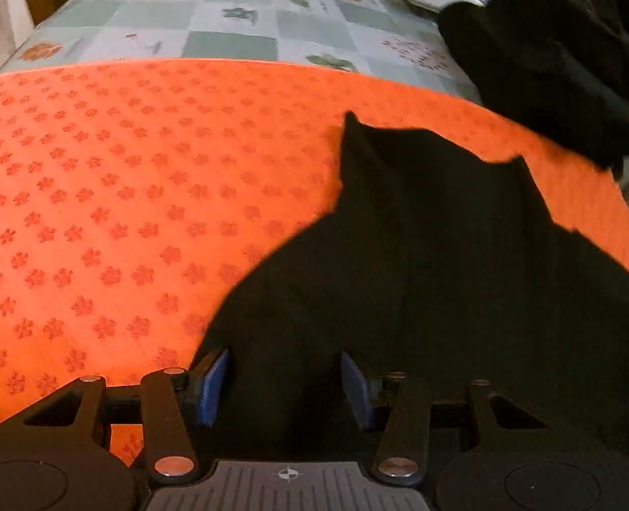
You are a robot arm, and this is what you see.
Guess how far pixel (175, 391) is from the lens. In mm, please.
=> 96 mm
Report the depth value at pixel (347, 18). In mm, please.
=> 469 mm
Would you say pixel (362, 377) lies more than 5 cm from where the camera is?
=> yes
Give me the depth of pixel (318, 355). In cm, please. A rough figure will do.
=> 16 cm
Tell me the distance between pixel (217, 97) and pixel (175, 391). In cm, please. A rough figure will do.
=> 25 cm
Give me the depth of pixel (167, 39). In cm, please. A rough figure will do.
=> 33 cm
